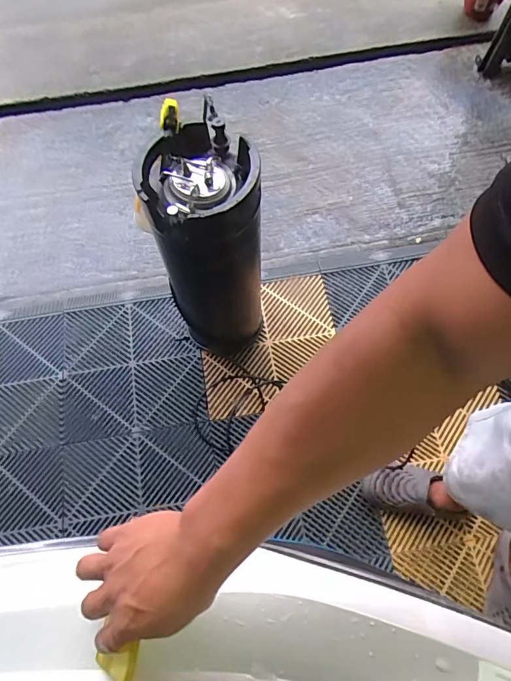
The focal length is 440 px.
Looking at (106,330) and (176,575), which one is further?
(106,330)

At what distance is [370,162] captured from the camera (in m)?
1.48

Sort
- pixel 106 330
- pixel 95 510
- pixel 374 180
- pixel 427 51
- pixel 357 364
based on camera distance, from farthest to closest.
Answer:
pixel 427 51 > pixel 374 180 > pixel 106 330 > pixel 95 510 > pixel 357 364

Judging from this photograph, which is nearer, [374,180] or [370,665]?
[370,665]

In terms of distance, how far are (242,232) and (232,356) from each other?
484 millimetres

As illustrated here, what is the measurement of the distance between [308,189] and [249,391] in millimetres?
739

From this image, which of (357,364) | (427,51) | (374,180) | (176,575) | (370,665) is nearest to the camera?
(357,364)

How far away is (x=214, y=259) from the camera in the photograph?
32.74 inches

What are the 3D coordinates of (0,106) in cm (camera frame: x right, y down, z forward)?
(-115.4, -106.2, 197.5)

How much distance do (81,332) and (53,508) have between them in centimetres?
47.8

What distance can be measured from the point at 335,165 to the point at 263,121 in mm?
381

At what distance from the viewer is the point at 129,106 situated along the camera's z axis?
185.0 centimetres

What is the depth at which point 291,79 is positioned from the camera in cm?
180.7

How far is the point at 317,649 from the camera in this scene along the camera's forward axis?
38.3 centimetres

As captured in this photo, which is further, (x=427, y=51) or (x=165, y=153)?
(x=427, y=51)

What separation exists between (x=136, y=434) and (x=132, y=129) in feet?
4.24

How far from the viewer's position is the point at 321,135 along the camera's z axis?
62.48 inches

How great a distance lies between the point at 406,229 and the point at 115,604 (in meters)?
1.29

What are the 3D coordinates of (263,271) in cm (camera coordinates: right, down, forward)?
(2.5, -20.7, 130.8)

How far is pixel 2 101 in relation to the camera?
1973mm

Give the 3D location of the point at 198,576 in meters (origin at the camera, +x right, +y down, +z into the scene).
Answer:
(-0.040, 0.166, 0.307)

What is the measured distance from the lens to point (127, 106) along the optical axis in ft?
6.07

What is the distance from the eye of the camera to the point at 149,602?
0.32 metres
